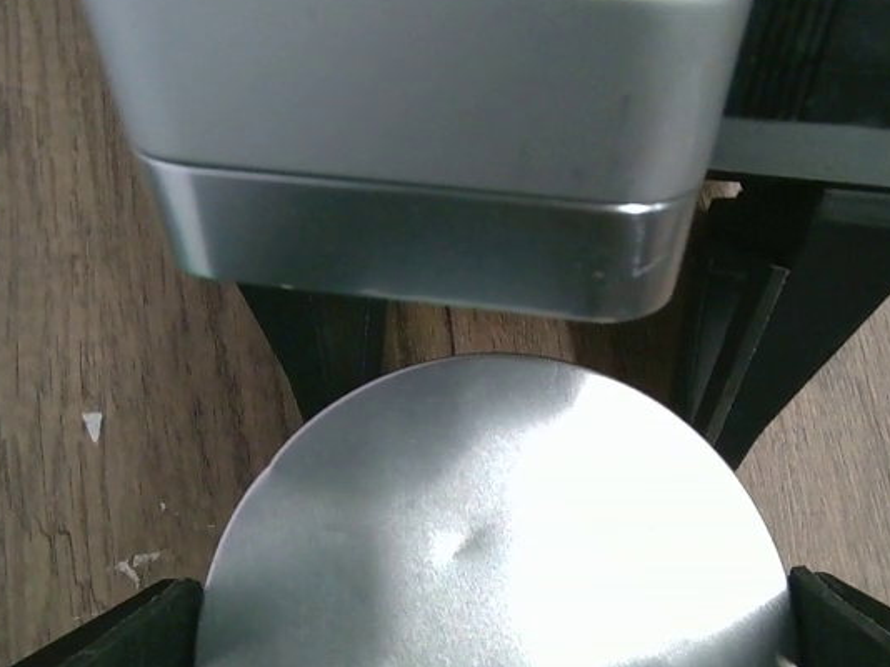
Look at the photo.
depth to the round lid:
9cm
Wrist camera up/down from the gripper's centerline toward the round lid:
up
